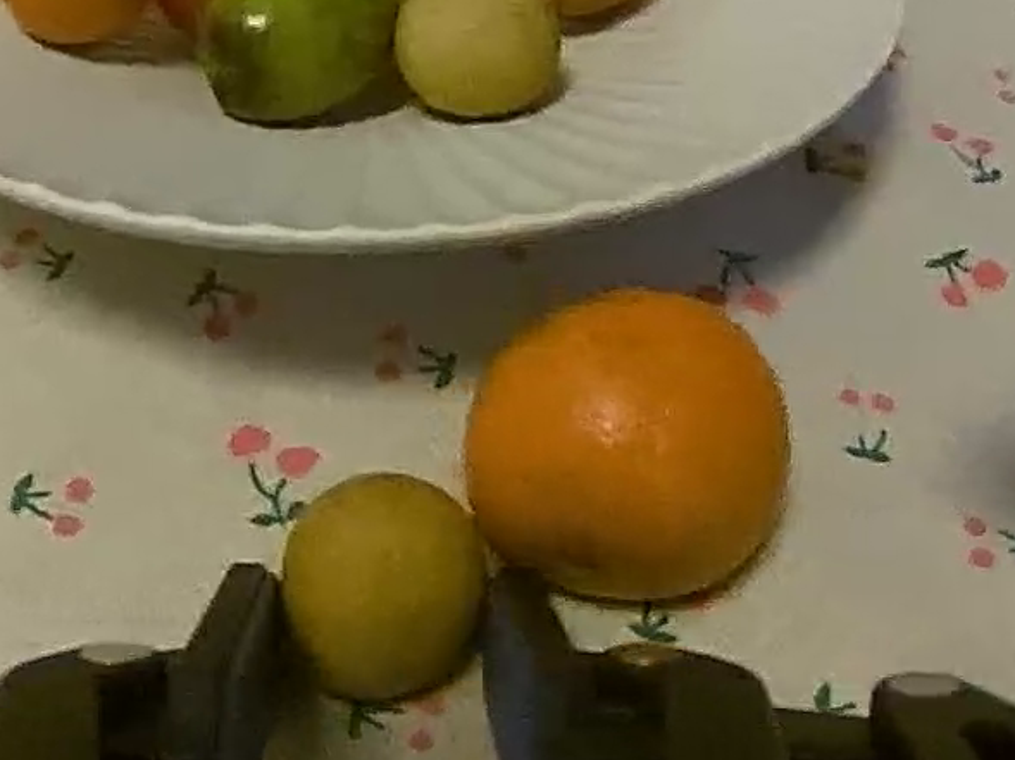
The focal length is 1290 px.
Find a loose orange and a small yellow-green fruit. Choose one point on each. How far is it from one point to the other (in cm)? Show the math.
Loose orange: pixel (628, 445), depth: about 15.0 cm
Small yellow-green fruit: pixel (381, 585), depth: about 14.9 cm
Difference across the image: about 3.4 cm
Depth difference = 15.0 - 14.9 = 0.1 cm
Straight-line distance = sqrt(difference across the image^2 + depth difference^2) = sqrt(3.4^2 + 0.1^2) = 3.4 cm
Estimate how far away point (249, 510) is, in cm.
18.2
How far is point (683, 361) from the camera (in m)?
0.156
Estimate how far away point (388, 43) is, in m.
0.214
